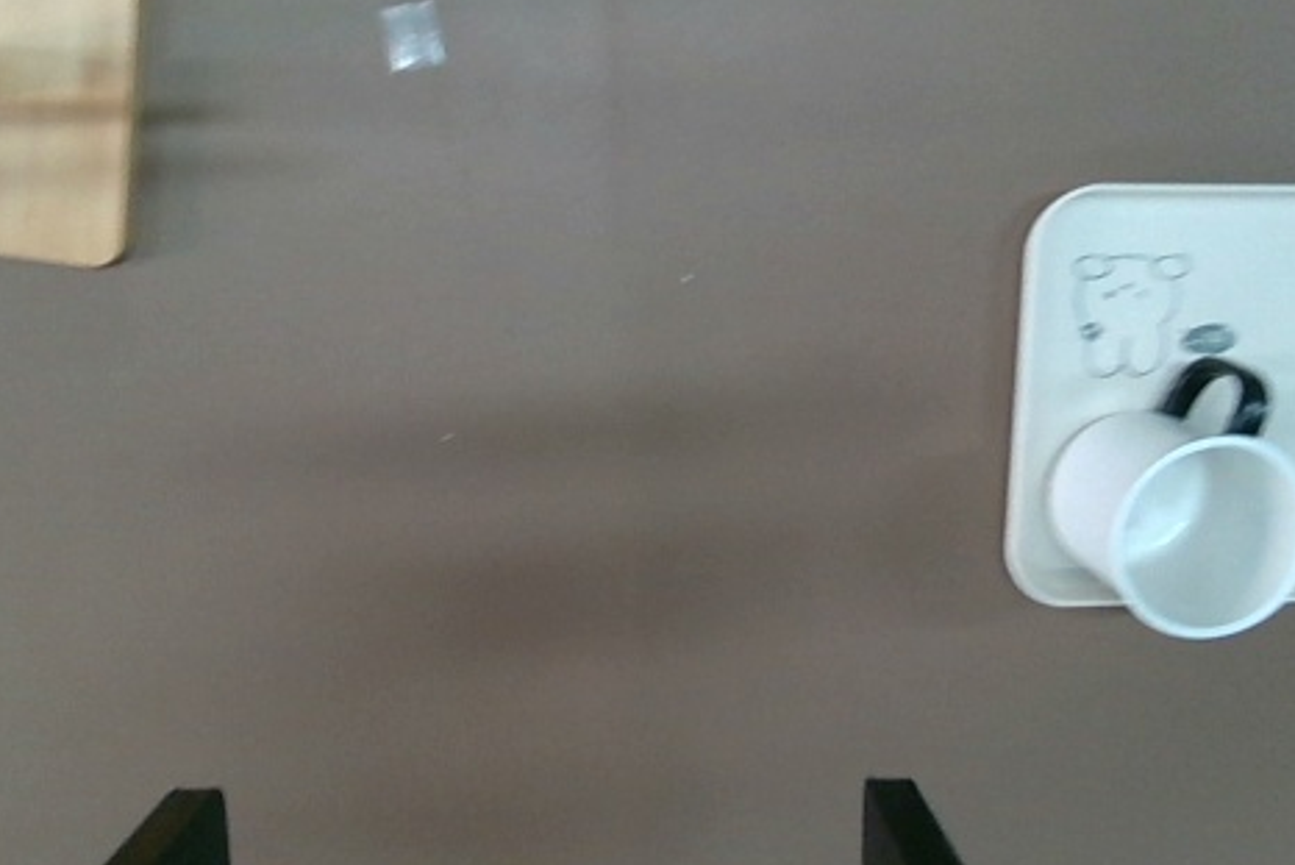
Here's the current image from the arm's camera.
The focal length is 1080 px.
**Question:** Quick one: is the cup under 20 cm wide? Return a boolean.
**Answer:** true

